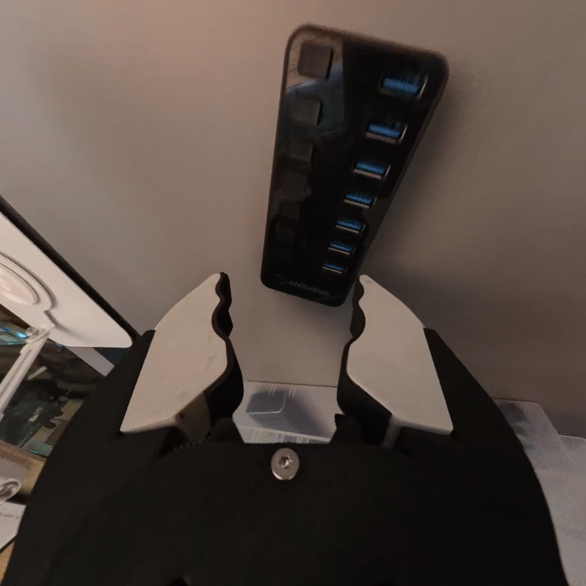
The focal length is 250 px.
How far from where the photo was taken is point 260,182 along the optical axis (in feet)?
0.421

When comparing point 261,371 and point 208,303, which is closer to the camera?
point 208,303

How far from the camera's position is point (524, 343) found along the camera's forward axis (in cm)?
15.6

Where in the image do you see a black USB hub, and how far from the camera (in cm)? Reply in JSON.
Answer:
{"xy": [342, 171], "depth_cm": 9.6}

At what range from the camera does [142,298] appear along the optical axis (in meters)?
0.224

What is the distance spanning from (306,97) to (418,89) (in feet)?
0.117

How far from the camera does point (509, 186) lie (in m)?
0.104

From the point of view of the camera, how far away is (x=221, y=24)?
9.2 cm

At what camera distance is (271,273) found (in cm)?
13.6

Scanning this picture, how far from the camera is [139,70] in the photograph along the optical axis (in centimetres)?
10.8

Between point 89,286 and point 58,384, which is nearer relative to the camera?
point 89,286

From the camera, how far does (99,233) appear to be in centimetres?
18.2

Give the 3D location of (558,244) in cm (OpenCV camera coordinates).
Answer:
(12.3, -2.2, 11.4)

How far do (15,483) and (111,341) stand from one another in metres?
0.143

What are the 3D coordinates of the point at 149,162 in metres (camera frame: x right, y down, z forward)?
(-0.079, -0.072, 0.136)

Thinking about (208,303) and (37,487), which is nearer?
(37,487)

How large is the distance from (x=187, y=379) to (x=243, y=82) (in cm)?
11.7

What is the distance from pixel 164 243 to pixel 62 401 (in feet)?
14.088
